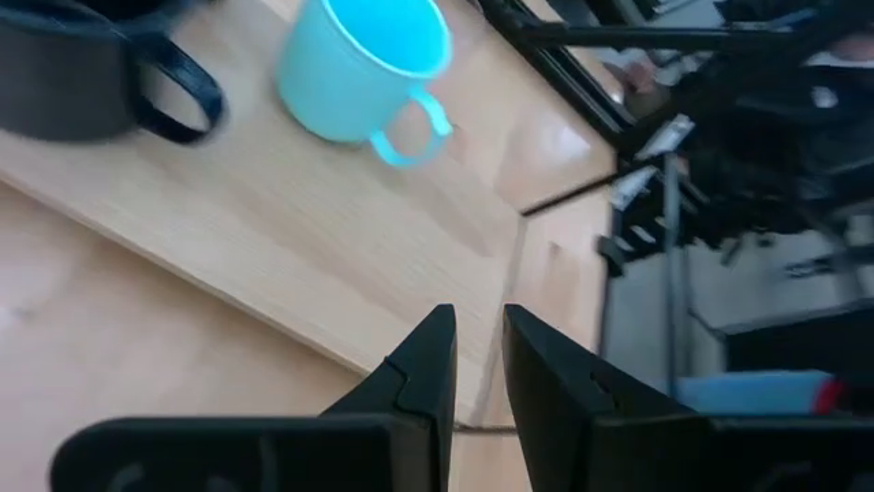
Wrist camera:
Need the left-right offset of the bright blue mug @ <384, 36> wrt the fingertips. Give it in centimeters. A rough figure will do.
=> 5 cm left
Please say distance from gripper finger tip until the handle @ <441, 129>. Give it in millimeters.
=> About 178 mm
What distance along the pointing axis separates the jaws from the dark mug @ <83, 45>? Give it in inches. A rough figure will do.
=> About 3 in
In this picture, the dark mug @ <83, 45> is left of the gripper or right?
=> Left
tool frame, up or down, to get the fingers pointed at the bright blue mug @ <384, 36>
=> Up
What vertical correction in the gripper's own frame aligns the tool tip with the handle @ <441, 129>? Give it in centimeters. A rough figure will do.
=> 3 cm up
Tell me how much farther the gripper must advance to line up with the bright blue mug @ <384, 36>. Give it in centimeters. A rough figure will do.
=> About 23 cm
